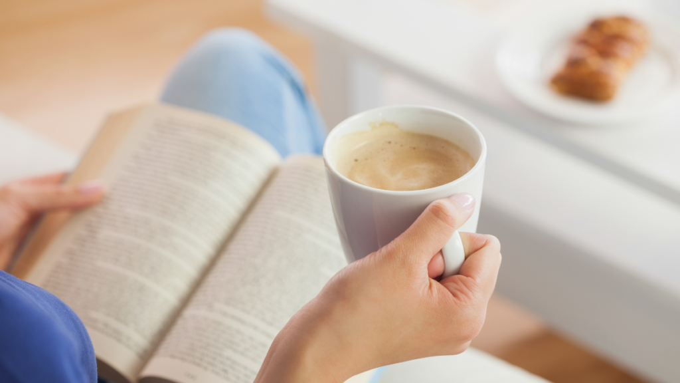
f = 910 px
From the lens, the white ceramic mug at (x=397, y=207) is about 482 mm away.
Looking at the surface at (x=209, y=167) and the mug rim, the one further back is the surface at (x=209, y=167).
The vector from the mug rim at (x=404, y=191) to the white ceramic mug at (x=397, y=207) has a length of 11 mm.
